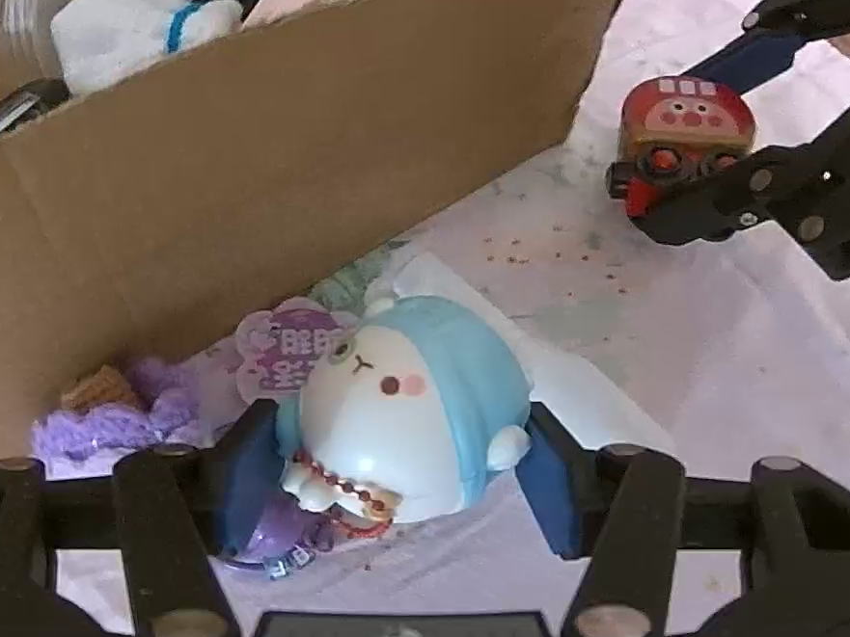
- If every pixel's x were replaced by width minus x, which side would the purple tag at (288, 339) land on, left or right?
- right
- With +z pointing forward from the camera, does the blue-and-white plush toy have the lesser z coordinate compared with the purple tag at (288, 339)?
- yes
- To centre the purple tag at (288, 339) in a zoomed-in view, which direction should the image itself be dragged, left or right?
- right
